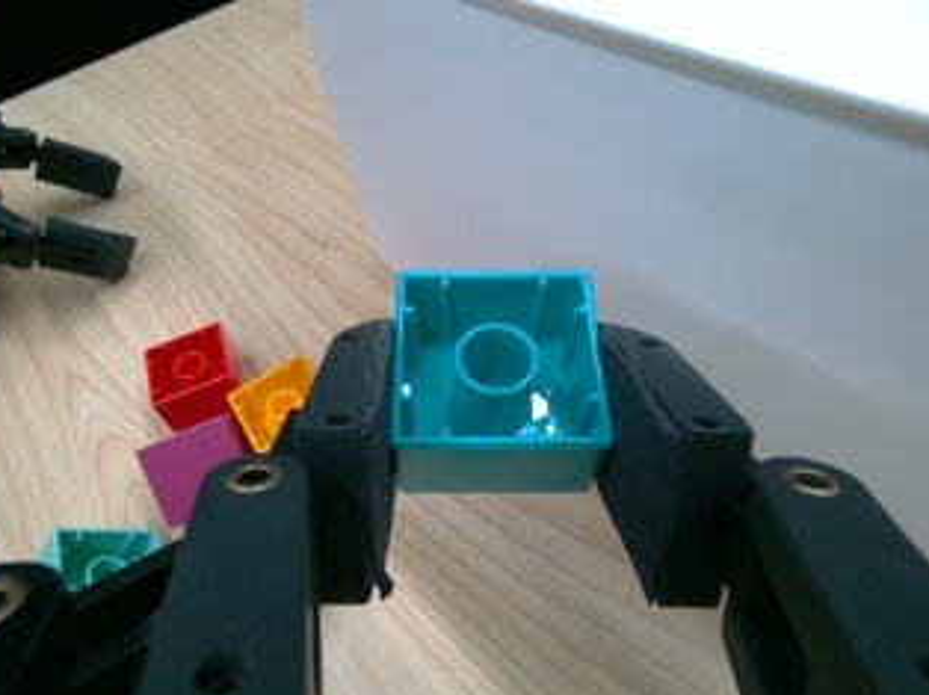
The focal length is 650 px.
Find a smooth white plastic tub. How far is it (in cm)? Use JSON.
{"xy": [806, 211], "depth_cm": 10.2}
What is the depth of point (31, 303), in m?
0.32
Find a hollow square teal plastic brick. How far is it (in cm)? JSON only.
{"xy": [507, 409], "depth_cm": 9.9}
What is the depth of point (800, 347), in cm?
12.0
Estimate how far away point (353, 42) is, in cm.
18.4
